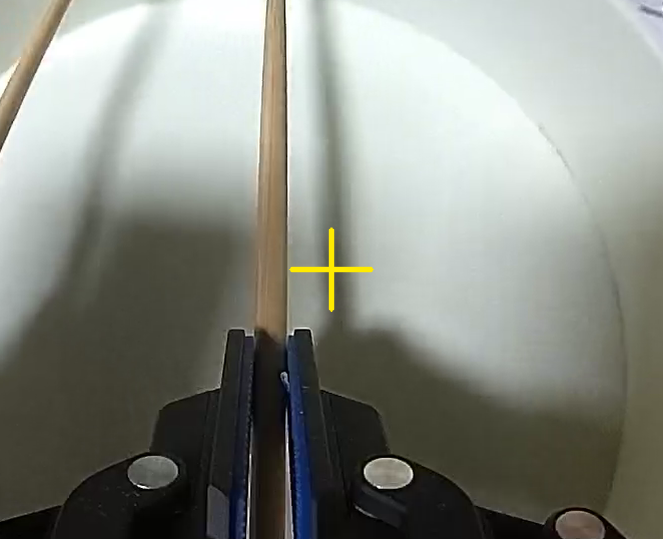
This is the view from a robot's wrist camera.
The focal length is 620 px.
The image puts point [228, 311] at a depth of 166 millimeters.
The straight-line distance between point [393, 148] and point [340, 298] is 47 millimeters.
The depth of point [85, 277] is 176 millimeters.
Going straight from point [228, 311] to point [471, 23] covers 107 millimeters.
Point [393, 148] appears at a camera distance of 176 millimeters.
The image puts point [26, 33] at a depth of 202 millimeters.
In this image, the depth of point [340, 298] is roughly 164 millimeters.
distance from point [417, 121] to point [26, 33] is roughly 150 millimeters
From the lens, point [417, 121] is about 178 millimeters away.
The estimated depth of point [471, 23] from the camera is 166 millimeters.
